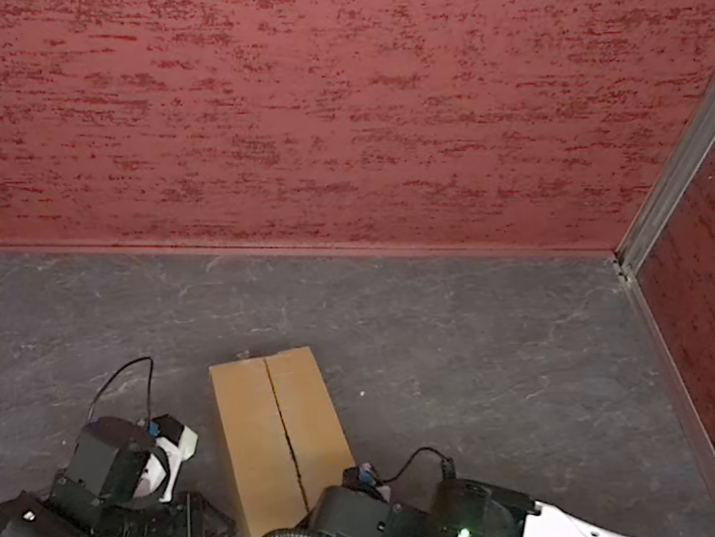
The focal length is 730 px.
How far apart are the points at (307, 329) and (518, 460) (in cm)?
35.8
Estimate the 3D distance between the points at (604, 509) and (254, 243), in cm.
67.1
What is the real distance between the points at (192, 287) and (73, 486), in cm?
59.8
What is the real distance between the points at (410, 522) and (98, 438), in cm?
26.9
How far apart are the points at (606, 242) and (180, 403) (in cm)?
78.8
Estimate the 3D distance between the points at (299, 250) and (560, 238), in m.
0.450
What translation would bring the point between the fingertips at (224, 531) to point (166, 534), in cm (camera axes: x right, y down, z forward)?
-5.3, -2.4, -9.2
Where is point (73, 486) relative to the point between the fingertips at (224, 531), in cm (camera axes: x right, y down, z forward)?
-12.4, -8.7, -16.5
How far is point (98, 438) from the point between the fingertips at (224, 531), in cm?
23.4
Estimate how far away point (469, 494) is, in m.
0.502
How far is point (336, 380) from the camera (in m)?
1.069
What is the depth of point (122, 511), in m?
0.673
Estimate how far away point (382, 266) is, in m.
1.224
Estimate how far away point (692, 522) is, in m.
0.946
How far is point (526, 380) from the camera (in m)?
1.078
